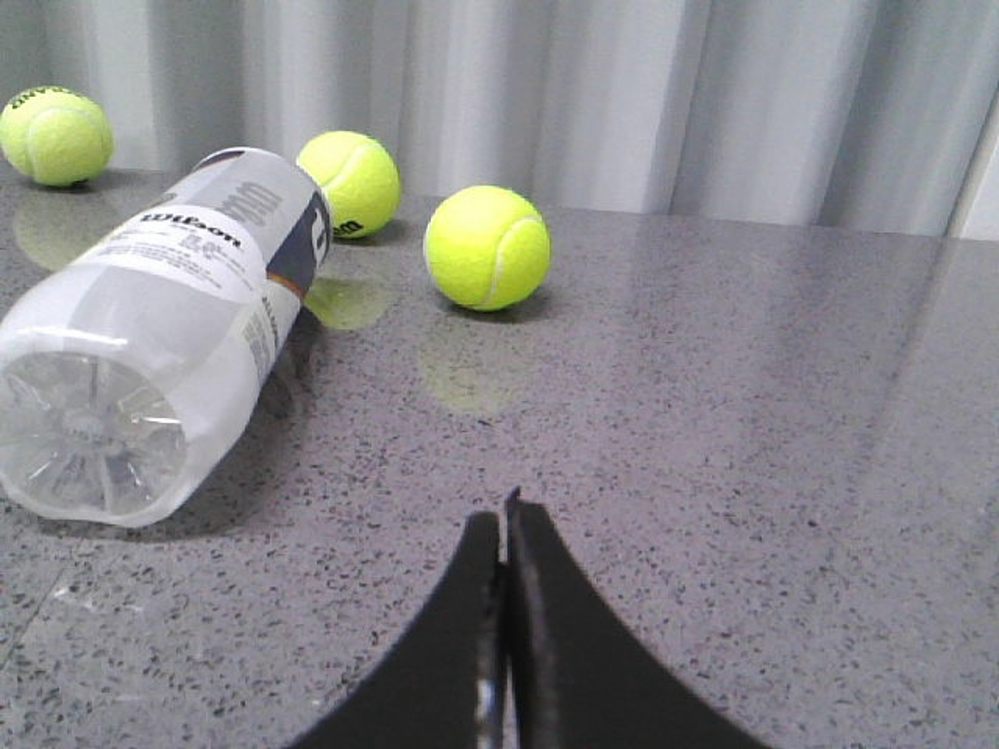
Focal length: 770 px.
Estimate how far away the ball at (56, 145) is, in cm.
50.8
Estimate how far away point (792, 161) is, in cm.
64.8
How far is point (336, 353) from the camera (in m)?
0.352
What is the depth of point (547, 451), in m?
0.297
